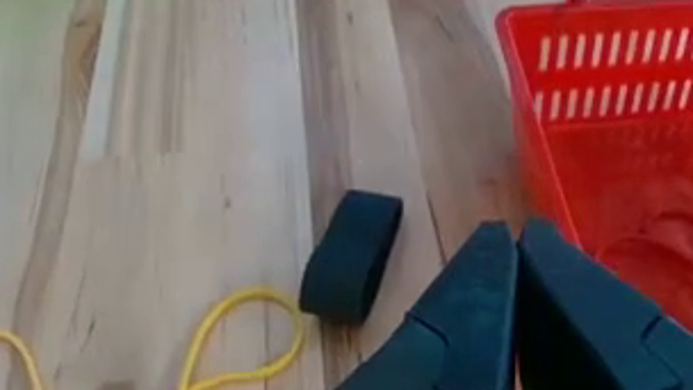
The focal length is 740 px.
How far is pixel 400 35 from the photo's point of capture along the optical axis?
0.34 m

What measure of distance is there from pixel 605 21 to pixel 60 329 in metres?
0.22

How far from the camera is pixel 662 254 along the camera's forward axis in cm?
25.8

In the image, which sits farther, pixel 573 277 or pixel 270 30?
pixel 270 30

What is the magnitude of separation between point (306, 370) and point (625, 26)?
0.552ft

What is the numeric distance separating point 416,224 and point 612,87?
97mm

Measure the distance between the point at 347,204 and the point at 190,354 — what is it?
70mm

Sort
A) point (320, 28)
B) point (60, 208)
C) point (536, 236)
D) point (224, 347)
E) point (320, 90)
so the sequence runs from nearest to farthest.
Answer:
point (536, 236) → point (224, 347) → point (60, 208) → point (320, 90) → point (320, 28)

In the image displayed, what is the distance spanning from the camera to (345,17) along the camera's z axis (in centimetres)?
34.9

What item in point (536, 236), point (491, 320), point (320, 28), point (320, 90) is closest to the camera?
point (491, 320)

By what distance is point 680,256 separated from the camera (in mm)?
256

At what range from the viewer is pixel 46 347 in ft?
0.84

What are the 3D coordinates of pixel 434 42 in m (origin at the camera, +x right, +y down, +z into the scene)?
(0.041, -0.071, 0.336)

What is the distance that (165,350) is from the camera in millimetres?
253

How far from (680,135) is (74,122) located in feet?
0.81

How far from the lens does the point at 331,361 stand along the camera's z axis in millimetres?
246

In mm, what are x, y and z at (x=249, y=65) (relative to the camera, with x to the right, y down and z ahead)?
(-42, -58, 332)

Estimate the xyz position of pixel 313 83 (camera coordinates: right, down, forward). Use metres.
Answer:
(-0.013, -0.049, 0.323)

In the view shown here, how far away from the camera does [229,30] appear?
0.35m

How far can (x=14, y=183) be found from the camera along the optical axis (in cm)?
29.8

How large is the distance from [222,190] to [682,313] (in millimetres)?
173

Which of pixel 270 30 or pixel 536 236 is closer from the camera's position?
pixel 536 236

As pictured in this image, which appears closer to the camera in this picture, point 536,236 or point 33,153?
point 536,236
